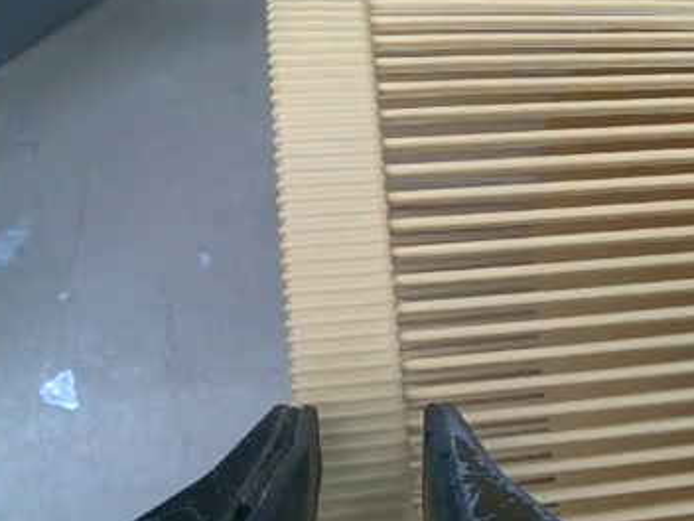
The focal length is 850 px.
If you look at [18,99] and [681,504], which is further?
[18,99]

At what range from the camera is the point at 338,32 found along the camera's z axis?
0.170 metres

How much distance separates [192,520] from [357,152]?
0.086 m

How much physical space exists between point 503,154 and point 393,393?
52 mm

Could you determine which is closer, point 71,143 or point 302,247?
point 302,247

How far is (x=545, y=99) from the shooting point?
173 millimetres

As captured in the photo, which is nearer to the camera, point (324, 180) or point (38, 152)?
point (324, 180)

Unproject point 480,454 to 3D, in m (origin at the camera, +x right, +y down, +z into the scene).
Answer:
(0.018, 0.026, 0.114)

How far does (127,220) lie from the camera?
1.296ft

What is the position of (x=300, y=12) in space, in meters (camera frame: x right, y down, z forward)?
(-0.009, -0.050, 0.173)

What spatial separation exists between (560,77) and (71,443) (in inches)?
11.38

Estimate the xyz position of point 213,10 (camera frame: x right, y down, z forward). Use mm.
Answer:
(-62, -118, 409)

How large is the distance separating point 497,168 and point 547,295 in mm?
27

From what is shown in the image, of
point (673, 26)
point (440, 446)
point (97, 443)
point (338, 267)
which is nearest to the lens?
point (440, 446)

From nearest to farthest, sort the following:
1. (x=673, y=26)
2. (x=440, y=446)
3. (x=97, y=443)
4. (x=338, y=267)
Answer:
1. (x=440, y=446)
2. (x=338, y=267)
3. (x=673, y=26)
4. (x=97, y=443)

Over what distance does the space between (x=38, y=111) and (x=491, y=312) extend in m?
0.303

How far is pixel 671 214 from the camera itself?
170 mm

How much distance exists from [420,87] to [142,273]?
0.251 m

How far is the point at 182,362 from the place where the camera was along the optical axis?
38.7 cm

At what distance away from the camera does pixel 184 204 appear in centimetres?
39.7

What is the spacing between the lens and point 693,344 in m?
0.164

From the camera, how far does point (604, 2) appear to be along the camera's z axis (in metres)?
0.186

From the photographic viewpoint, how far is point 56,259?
15.43 inches
